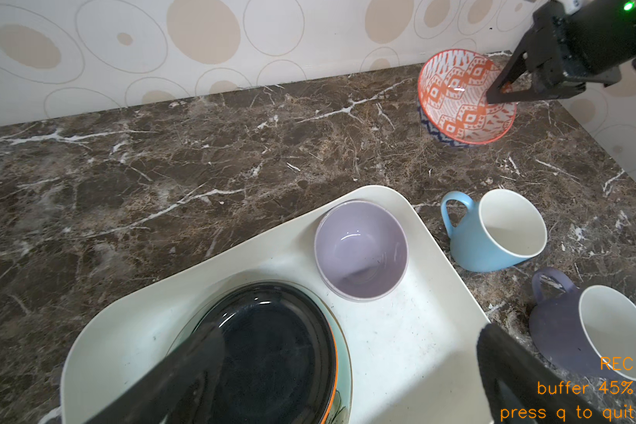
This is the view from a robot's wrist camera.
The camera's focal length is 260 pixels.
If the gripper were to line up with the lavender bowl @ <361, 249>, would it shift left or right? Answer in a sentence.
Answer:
It's right for the lavender bowl @ <361, 249>.
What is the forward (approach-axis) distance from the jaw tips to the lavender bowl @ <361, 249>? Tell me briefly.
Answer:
Estimated 22.2 cm.
